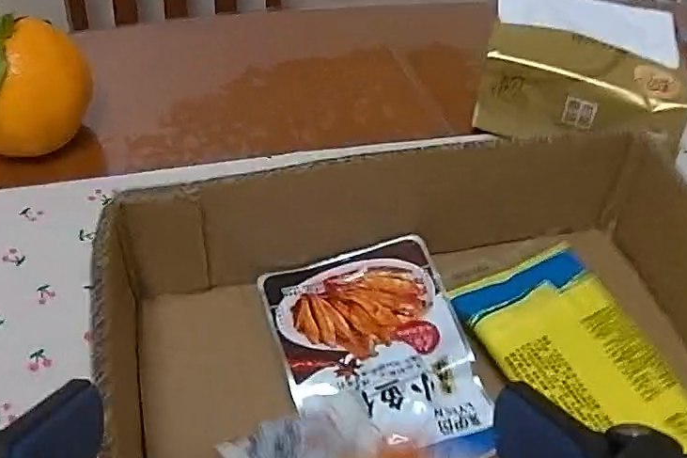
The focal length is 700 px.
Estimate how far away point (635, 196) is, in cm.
31.5
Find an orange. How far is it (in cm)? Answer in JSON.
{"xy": [43, 91], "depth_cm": 35.8}
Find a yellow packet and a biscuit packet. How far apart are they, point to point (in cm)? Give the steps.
Yellow packet: at (544, 316), depth: about 28.0 cm
Biscuit packet: at (366, 329), depth: about 28.4 cm
Difference in the image plane: about 7.5 cm
Depth difference = 28.4 - 28.0 = 0.4 cm
Straight-line distance = sqrt(difference in the image plane^2 + depth difference^2) = sqrt(7.5^2 + 0.4^2) = 7.5 cm
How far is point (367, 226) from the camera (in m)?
0.310
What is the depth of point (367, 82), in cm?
46.2
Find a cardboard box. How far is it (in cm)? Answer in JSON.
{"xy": [190, 375], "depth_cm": 27.5}
